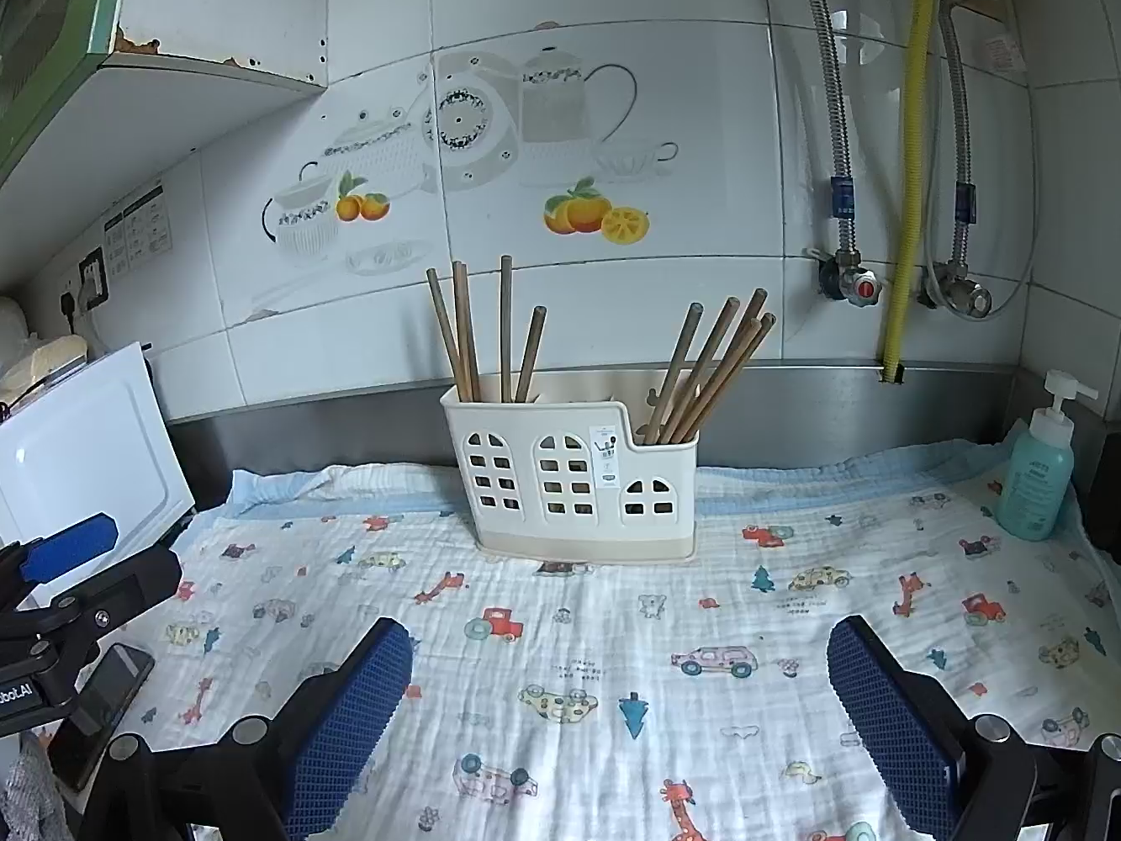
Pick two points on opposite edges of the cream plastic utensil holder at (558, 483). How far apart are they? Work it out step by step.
Physical span ≈ 18.7 cm
Edges: (459, 466), (695, 466)
Span in the image = 695 - 459 = 236 px
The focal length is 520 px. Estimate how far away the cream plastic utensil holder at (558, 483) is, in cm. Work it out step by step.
Depth = focal length × physical span / span in the image = 520 × 18.7 / 236 = 41.2 cm
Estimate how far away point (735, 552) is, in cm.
41.9
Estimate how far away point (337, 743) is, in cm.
7.2
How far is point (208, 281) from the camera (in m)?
0.46
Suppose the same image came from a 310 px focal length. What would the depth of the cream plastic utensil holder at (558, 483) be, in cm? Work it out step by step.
Depth = focal length × physical span / span in the image = 310 × 18.7 / 236 = 24.6 cm
